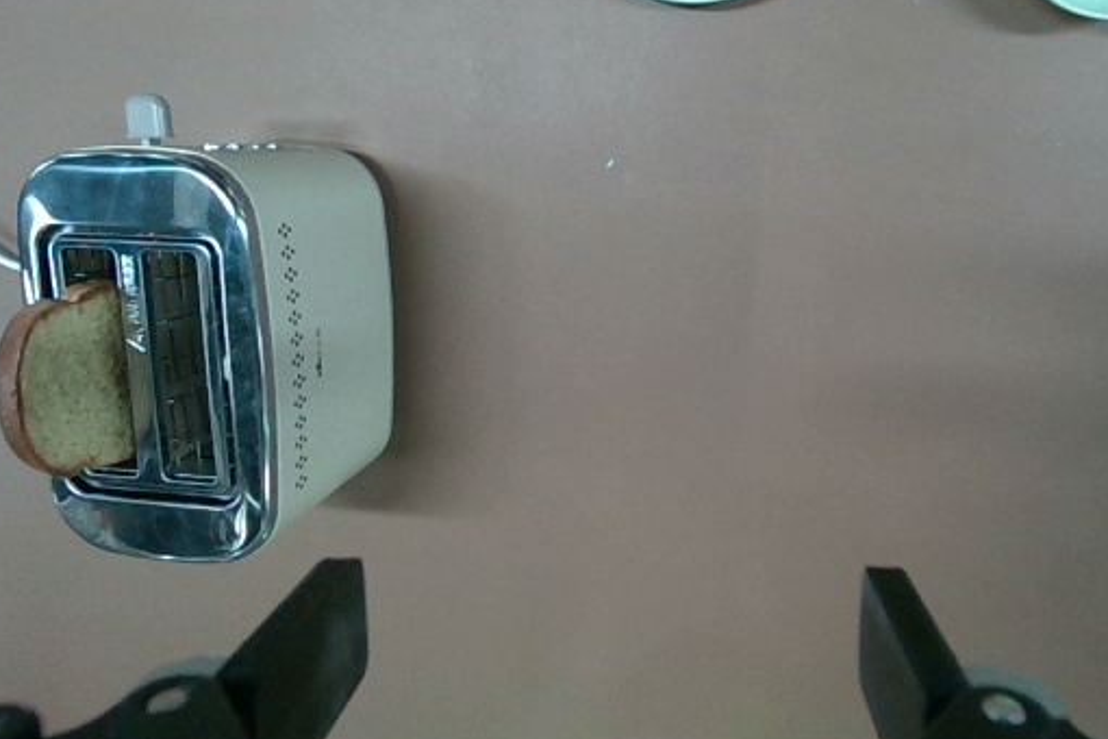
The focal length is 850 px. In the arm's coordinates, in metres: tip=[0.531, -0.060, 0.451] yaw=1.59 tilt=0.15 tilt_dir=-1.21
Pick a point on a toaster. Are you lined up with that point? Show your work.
Toaster: at (242, 253)
Spot straight below the gripper: (743, 293)
Gap right in the picture ≈ -0.266 m
Gap up in the picture ≈ 0.047 m
Picture right, in the arm's axes = (cos(yaw), sin(yaw)) = (cos(1.59), sin(1.59)) = (-0.019, 1.000)
Picture up, in the arm's axes = (-sin(yaw), cos(yaw)) = (-1.000, -0.019)
Move = gap right × picture right + gap up × picture up = -0.266 × (-0.019, 1.000) + 0.047 × (-1.000, -0.019) = (-0.042, -0.267) m
Goal = tip + move = (0.531, -0.060) + (-0.042, -0.267) = (0.489, -0.327) m
Length of the move = √((-0.042)² + (-0.267)²) = 0.270 m
Lined up (within 0.02 m)? 0.270 ≥ 0.02, so no
